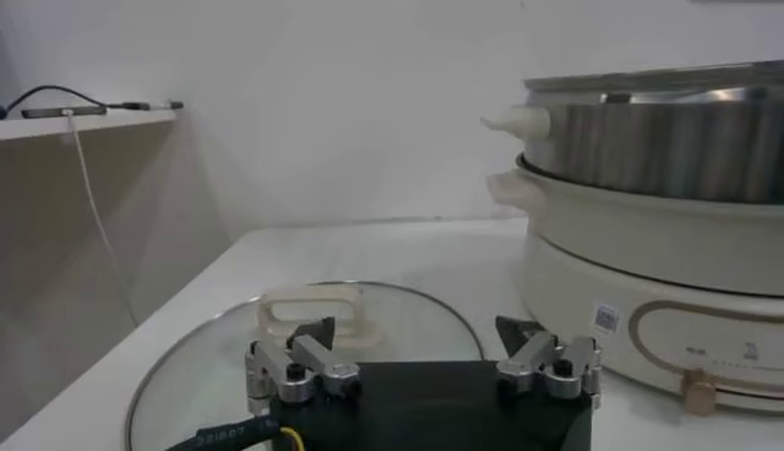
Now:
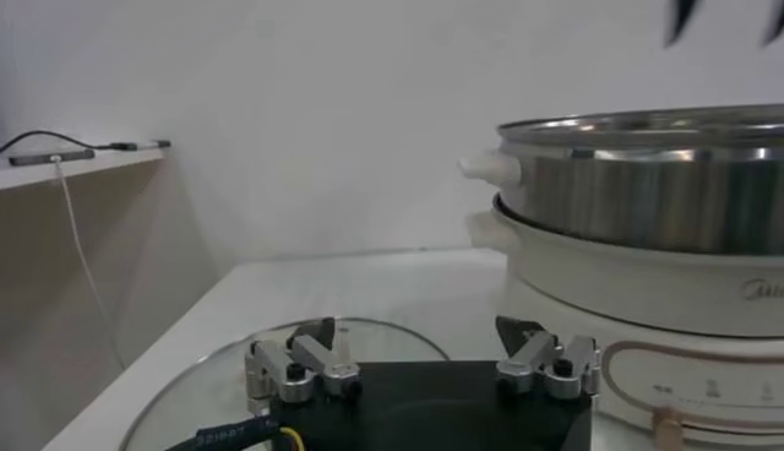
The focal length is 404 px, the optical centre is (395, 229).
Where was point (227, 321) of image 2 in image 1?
[239, 283]
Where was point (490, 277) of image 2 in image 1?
[509, 245]
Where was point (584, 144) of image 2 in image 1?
[620, 86]
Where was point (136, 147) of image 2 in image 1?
[149, 107]
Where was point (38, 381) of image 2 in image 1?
[57, 342]
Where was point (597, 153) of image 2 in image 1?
[633, 97]
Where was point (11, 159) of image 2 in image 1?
[23, 112]
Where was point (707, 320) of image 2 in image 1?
[750, 278]
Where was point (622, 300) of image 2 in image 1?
[657, 257]
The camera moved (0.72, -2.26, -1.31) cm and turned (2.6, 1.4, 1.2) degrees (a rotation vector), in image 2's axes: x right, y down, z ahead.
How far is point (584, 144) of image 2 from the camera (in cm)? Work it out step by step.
In image 1: (620, 86)
Lens distortion: small
Without the rotation = (620, 86) rotated by (-2.6, -1.4, -1.2) degrees = (601, 104)
Parallax in y = 104 - 144 = -40 px
Pixels from centre = 104 - 229 = -125 px
Depth = (focal length * move down - pixels from centre * move ahead) / parallax = (404 * (-2.26) - (-125) * (-1.31)) / (-40) = (-913.04 - 163.75) / (-40) = -1076.79 / (-40) = 26.9 cm
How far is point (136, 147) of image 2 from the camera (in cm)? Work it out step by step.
In image 1: (149, 107)
Lens distortion: small
Without the rotation = (149, 107) rotated by (-2.6, -1.4, -1.2) degrees = (136, 130)
Parallax in y = 130 - 147 = -17 px
Pixels from centre = 130 - 229 = -99 px
Depth = (focal length * move down - pixels from centre * move ahead) / parallax = (404 * (-2.26) - (-99) * (-1.31)) / (-17) = (-913.04 - 129.69) / (-17) = -1042.73 / (-17) = 61.3 cm
